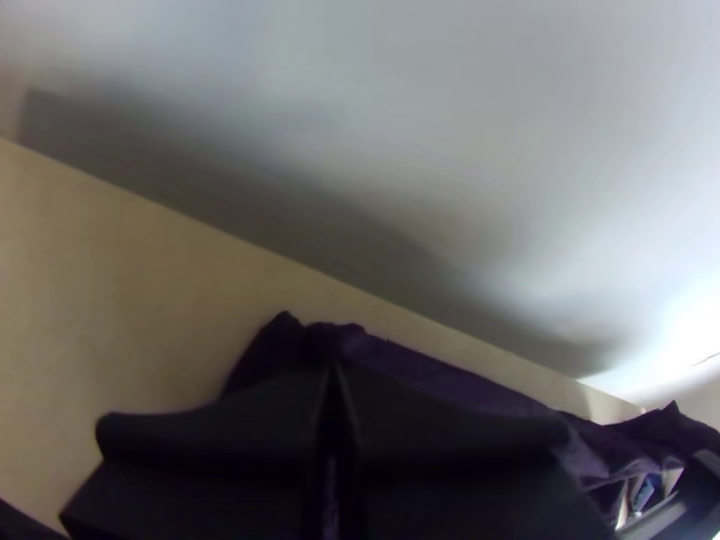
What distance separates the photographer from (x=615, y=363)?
658 mm

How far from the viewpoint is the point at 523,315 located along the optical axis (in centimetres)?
47.3

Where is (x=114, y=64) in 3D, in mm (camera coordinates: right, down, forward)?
(-185, -163, 181)

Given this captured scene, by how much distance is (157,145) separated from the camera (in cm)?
25.6

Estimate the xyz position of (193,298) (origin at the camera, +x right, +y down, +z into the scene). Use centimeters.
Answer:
(-8.6, 1.5, 16.4)

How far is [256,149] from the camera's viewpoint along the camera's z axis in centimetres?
26.3

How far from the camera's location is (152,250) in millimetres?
160

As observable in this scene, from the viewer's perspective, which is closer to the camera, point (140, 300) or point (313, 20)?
point (140, 300)

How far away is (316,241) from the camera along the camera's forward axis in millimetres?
364

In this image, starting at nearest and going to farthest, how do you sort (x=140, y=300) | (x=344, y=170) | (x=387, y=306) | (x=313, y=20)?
(x=140, y=300) → (x=313, y=20) → (x=387, y=306) → (x=344, y=170)

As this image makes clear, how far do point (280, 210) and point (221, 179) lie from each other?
0.066 m

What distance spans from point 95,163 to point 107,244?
0.670ft

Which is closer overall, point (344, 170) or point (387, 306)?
point (387, 306)

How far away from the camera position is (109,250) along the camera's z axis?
145mm

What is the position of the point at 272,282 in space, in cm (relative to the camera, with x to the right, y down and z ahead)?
(-5.0, 0.7, 19.4)

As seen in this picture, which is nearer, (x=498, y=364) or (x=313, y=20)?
(x=313, y=20)

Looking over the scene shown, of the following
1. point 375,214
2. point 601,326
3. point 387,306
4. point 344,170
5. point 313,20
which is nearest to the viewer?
point 313,20

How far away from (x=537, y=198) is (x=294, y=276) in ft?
0.740

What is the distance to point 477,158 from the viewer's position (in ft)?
0.834

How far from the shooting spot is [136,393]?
0.420ft

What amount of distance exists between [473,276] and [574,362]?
47.6 cm

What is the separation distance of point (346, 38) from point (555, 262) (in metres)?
0.323

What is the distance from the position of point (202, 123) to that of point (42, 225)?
0.506ft
